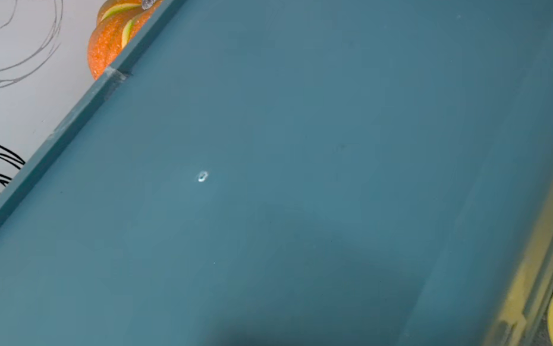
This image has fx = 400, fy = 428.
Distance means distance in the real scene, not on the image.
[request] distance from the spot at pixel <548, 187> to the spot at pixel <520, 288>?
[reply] 2.3 centimeters.
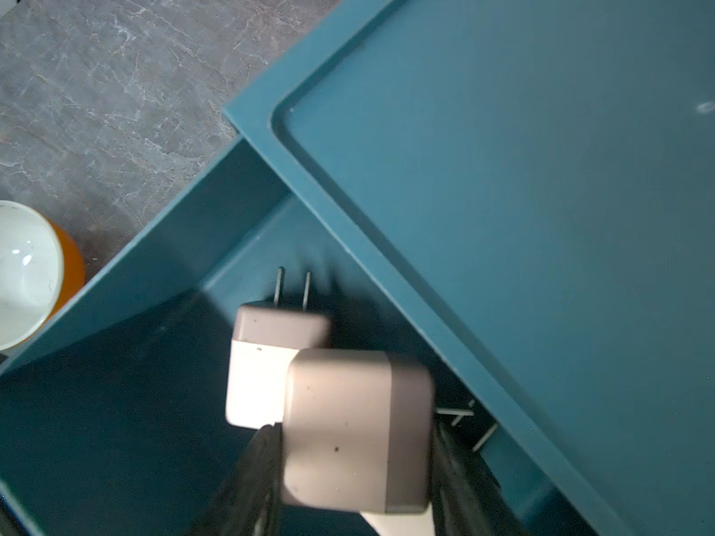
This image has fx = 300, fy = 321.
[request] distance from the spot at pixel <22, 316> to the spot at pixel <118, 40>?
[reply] 28.4 centimeters.
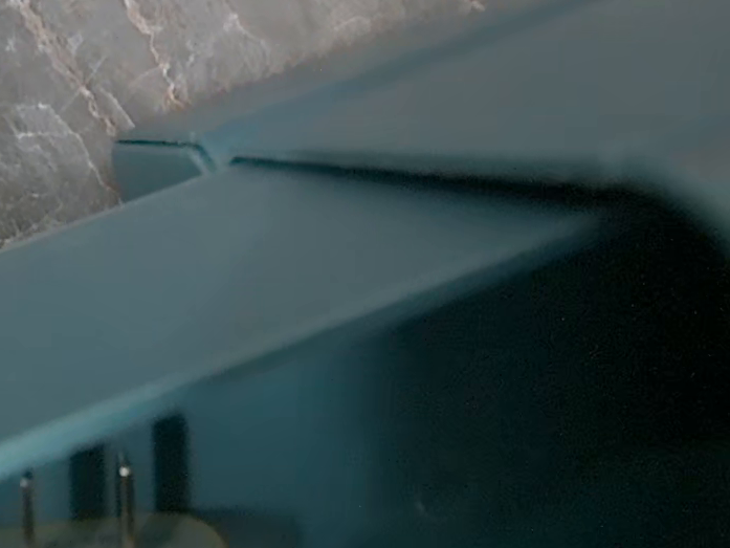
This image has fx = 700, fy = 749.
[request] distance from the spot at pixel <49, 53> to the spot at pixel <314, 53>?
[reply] 7.1 centimeters.
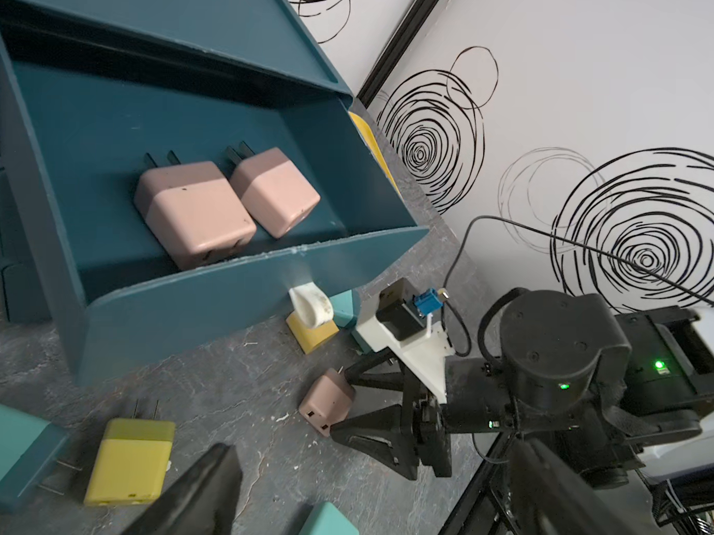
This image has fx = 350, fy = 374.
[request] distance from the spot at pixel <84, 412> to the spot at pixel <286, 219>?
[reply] 19.7 centimeters.
